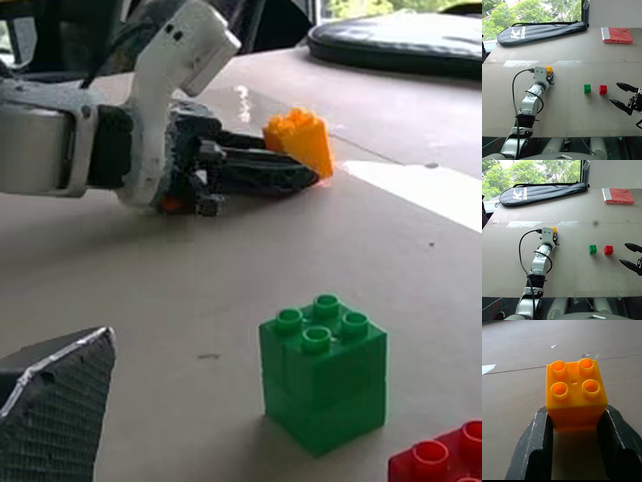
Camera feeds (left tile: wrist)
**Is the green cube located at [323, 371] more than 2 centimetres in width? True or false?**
true

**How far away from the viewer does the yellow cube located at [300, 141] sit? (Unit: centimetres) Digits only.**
43.0

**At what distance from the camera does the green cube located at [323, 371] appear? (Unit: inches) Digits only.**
8.6

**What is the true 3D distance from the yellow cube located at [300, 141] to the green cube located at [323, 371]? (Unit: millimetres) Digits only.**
240

